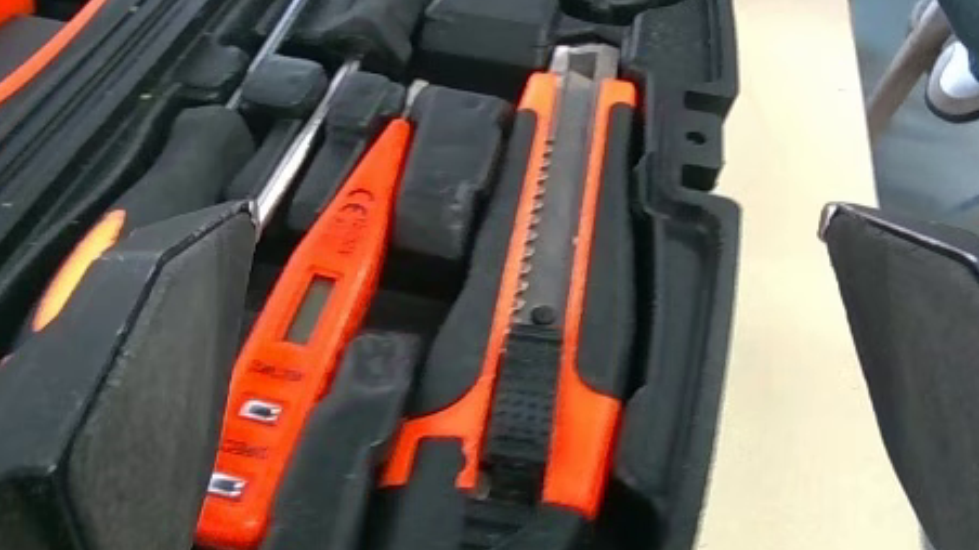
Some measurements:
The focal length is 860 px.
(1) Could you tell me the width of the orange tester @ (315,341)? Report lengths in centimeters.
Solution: Just about 1.9 centimeters.
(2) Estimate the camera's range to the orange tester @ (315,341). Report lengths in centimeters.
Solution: About 16.4 centimeters.
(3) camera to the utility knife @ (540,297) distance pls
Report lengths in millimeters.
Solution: It's about 171 millimeters away.
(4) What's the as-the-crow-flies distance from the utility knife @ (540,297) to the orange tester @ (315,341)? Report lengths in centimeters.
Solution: Somewhere around 4.5 centimeters.
